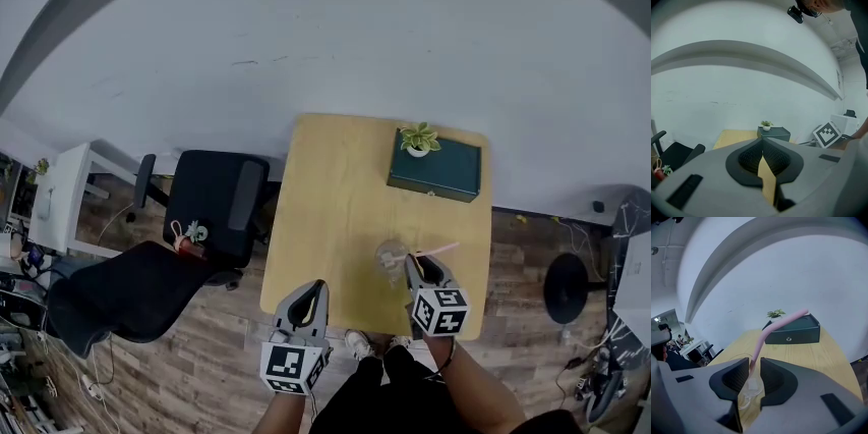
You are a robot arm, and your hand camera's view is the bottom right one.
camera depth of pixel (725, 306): 616 millimetres
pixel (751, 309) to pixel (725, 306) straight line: 315 millimetres
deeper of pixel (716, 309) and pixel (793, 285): Pixel (716, 309)
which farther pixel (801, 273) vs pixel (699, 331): Pixel (699, 331)
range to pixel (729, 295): 546 millimetres
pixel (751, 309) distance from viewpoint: 520 millimetres
